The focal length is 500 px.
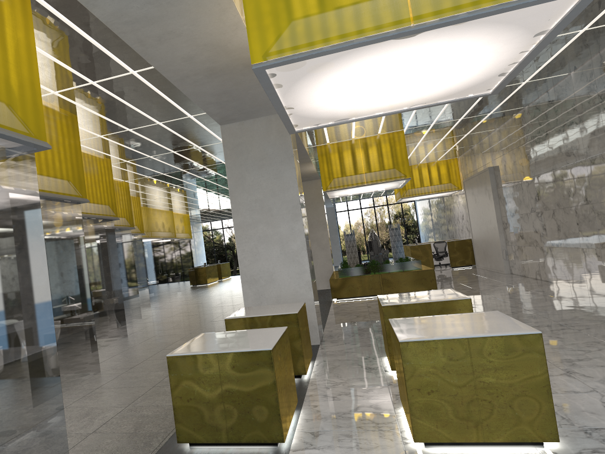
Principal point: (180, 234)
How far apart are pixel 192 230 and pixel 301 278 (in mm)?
38306

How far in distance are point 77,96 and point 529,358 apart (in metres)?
8.80

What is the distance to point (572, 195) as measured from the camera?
14389 millimetres

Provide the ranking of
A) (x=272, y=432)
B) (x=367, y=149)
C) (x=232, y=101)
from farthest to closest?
1. (x=367, y=149)
2. (x=232, y=101)
3. (x=272, y=432)

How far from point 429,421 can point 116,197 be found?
16.6 m

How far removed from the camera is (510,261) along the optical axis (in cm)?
2095

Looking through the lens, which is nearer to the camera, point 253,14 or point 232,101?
point 253,14

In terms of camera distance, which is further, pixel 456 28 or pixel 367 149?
pixel 367 149

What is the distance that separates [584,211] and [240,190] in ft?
32.2

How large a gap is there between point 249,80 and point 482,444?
6.64m

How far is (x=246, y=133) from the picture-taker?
1195 cm

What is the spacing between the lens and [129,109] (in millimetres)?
11761

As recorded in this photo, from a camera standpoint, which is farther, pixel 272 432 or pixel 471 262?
pixel 471 262

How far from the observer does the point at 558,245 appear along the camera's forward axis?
15.8 m

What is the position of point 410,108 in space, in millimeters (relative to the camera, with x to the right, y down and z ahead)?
(3548, -1939, 7751)

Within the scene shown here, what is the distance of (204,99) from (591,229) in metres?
11.4

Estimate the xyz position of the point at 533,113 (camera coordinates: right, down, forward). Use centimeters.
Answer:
(1145, -391, 1632)

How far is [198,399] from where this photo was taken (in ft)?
19.6

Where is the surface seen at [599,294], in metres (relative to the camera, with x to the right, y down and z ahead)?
(11.06, 1.58, 13.31)

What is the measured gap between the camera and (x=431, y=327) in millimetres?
5746

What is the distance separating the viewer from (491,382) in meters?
5.00

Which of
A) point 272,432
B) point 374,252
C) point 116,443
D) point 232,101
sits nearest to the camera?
point 272,432

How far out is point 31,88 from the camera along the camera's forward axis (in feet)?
20.2
